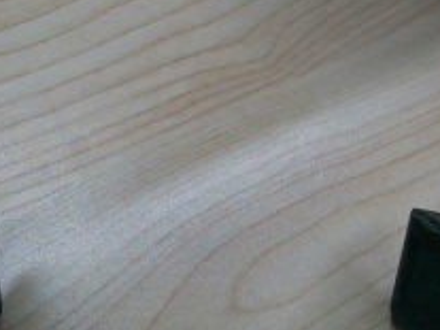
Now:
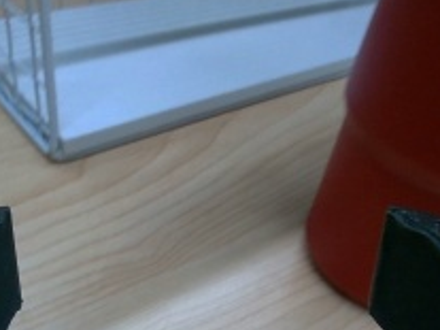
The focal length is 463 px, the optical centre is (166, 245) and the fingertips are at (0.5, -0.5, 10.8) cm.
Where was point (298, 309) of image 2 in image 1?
out of view
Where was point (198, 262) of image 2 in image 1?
[340, 65]
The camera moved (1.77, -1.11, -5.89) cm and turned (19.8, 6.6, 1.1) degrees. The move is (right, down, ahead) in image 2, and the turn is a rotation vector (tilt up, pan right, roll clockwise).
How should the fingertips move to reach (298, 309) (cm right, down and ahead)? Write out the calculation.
Same point in image 1: out of view, so can't triangulate
Depth ~ 18.7 cm
Right of the camera = (x - centre x) * depth / focal length = (298 - 166) * 18.7 / 463 = 5.3 cm
Down from the camera = (y - centre y) * depth / focal length = (309 - 245) * 18.7 / 463 = 2.6 cm
Offset = (right, down, depth) - fingertips = (5.3, 2.6, 18.7) - (0.5, -0.5, 10.8) = (4.8, 3.1, 7.9) cm
Is that point where the fingertips would close? no
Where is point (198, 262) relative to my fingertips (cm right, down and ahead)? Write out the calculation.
Same point in image 1: (340, 65)
Lens distortion: small
With the camera's turn undone = (340, 65) rotated by (-19.8, -6.6, -1.1) degrees = (270, 234)
Parallax in x = 270 - 198 = 72 px
Pixels from centre = 270 - 166 = 104 px
Depth = (focal length * move right - pixels from centre * move ahead) / parallax = (463 * 1.77 - 104 * (-5.89)) / 72 = (819.51 - (-612.56)) / 72 = 1432.07 / 72 = 19.9 cm
Right of the camera = (x - centre x) * depth / focal length = (198 - 166) * 19.9 / 463 = 1.4 cm
Down from the camera = (y - centre y) * depth / focal length = (262 - 245) * 19.9 / 463 = 0.7 cm
Offset = (right, down, depth) - fingertips = (1.4, 0.7, 19.9) - (0.5, -0.5, 10.8) = (0.9, 1.2, 9.1) cm
Is that point where the fingertips would close? no
